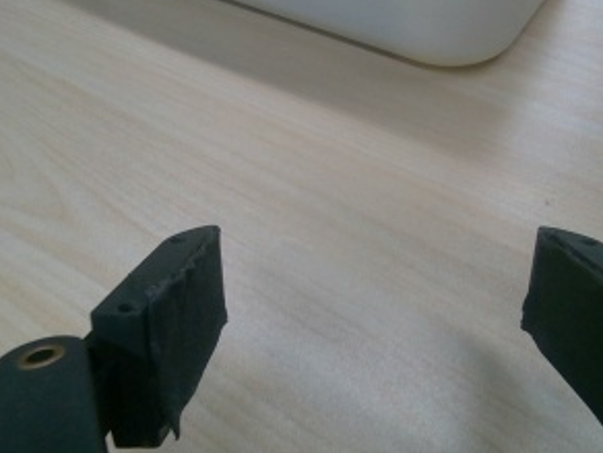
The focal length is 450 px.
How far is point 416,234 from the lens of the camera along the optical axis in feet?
0.458

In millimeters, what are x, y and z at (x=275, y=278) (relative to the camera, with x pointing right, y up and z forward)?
(-7, -15, 134)

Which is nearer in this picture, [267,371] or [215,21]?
[267,371]

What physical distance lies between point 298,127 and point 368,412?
10.6cm

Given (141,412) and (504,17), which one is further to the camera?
(504,17)

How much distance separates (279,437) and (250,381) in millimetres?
16

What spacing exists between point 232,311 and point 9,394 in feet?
0.243

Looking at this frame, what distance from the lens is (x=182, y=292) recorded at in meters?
0.076

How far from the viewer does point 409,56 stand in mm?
187

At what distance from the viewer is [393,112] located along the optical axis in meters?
0.173

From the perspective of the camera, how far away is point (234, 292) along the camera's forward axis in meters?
0.132

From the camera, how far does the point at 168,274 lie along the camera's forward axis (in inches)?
2.97

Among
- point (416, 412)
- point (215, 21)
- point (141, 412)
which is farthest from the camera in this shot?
point (215, 21)

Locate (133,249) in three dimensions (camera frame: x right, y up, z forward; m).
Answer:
(-0.052, -0.007, 0.144)

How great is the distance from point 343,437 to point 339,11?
6.49 inches

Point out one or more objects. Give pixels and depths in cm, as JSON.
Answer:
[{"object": "tub", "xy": [383, 13], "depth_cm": 17.8}]

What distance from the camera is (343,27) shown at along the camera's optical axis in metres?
0.195

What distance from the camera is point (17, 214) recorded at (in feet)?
0.510
